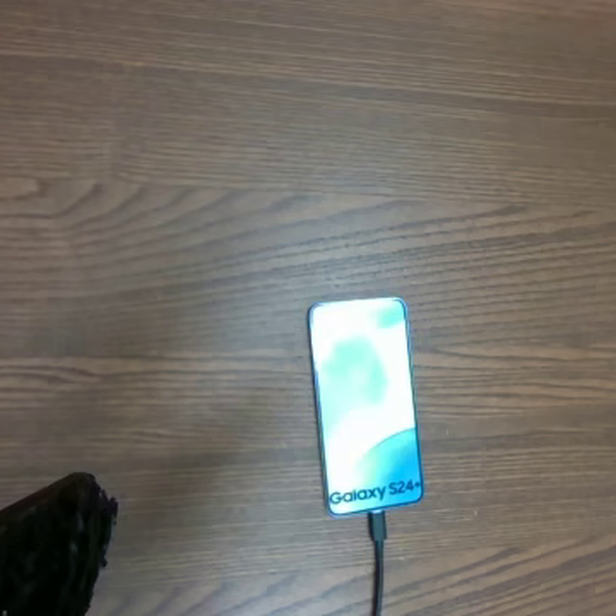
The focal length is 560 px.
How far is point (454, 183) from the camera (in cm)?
46.4
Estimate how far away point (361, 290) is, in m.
0.43
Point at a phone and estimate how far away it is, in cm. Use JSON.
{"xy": [360, 331], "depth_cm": 42.4}
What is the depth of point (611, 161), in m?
0.51
